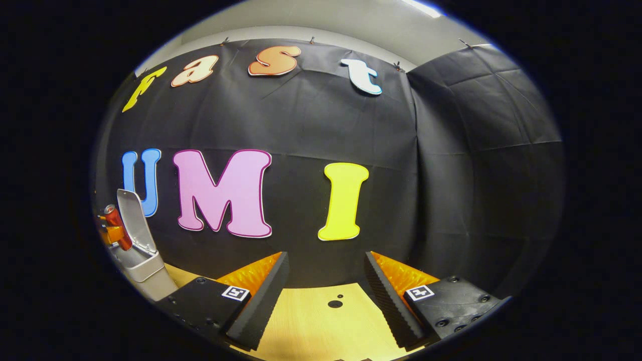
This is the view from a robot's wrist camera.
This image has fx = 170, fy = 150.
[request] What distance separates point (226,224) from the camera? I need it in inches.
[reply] 17.6 in
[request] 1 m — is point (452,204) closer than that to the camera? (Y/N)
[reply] Y
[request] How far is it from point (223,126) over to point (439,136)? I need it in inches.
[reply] 36.5 in
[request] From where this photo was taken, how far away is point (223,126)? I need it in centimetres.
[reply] 42.3 cm
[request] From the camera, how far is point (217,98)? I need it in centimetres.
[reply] 40.7 cm
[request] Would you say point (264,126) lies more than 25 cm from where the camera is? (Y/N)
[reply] Y
